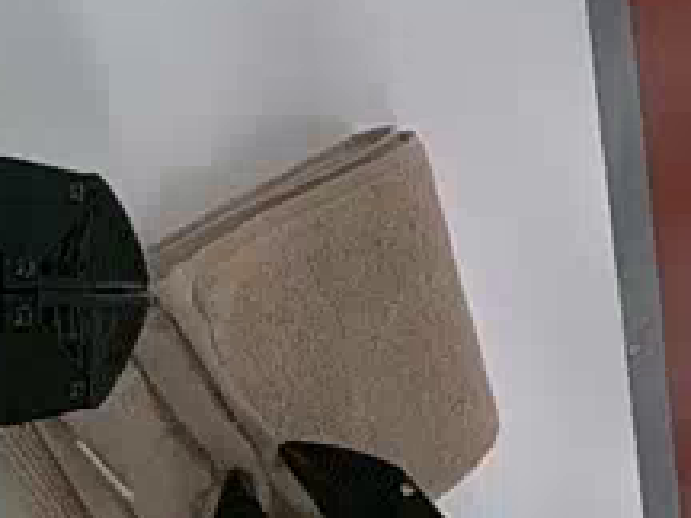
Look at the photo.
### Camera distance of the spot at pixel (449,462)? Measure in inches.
14.2 in.

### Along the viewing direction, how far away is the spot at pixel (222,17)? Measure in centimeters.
29.7 cm.

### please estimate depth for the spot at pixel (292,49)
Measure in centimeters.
32.1 cm.

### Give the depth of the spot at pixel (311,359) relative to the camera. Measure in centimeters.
30.1 cm.

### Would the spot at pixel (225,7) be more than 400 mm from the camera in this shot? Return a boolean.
False

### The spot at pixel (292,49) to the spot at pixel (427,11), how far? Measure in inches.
3.6 in.

